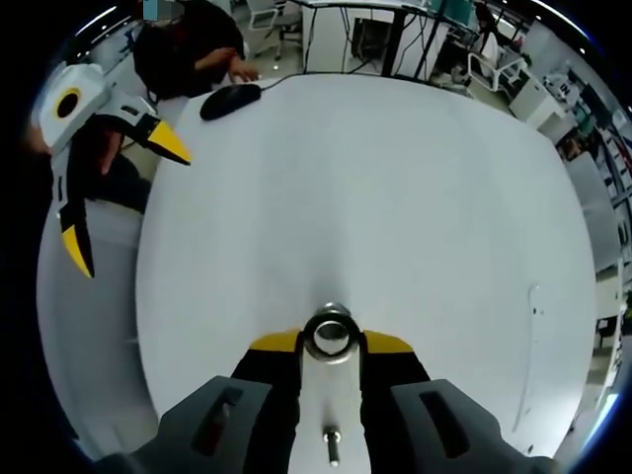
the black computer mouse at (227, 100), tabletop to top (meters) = 0.030
